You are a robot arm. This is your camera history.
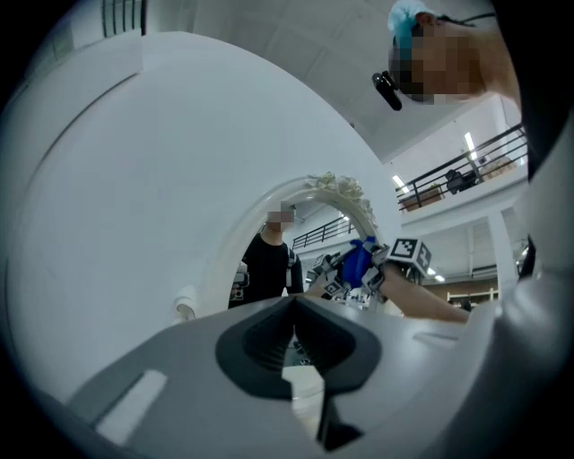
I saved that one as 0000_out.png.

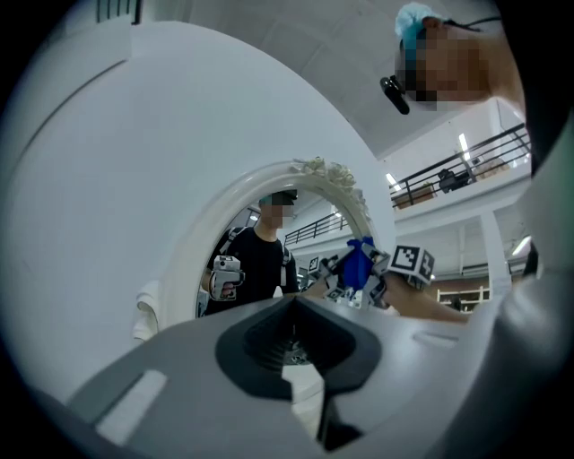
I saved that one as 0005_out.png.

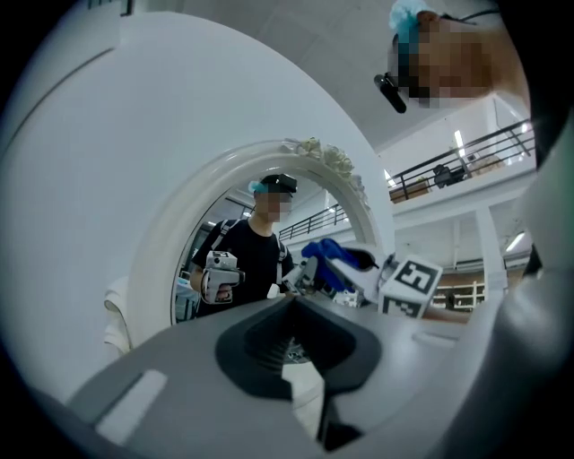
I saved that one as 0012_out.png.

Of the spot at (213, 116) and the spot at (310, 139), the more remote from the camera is the spot at (310, 139).
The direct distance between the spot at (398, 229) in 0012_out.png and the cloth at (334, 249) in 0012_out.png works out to 2.725 m.
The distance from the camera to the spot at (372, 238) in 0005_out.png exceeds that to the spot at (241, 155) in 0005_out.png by 0.117 m.
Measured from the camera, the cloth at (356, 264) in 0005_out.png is 0.369 m away.
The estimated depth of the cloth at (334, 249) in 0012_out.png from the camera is 0.241 m.
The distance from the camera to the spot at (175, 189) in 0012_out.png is 0.139 m.
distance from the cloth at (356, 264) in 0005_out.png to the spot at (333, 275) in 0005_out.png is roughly 0.088 m
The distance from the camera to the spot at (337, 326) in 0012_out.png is 0.061 m.
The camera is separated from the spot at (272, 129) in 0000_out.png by 0.359 m.
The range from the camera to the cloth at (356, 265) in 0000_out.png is 0.373 m.
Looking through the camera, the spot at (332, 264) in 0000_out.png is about 0.437 m away.
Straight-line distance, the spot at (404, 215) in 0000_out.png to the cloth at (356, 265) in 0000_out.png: 2.752 m.
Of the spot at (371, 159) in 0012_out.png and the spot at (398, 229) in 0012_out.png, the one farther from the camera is the spot at (398, 229) in 0012_out.png.
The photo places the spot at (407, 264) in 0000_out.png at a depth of 0.225 m.
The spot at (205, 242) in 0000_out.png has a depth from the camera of 0.224 m.
